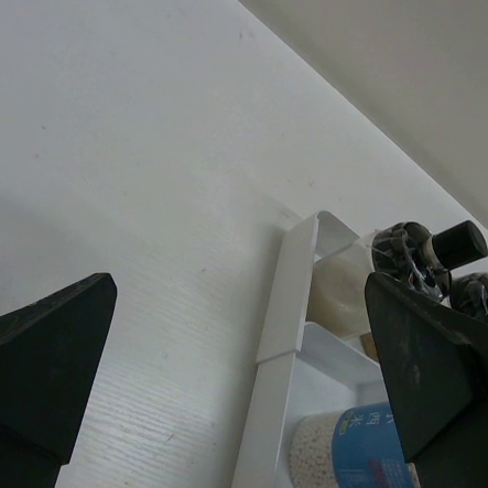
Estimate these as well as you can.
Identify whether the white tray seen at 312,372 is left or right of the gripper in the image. right
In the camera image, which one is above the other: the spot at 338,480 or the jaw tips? the jaw tips
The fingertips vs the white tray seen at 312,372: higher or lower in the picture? higher
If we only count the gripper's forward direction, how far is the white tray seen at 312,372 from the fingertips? 0.042 m
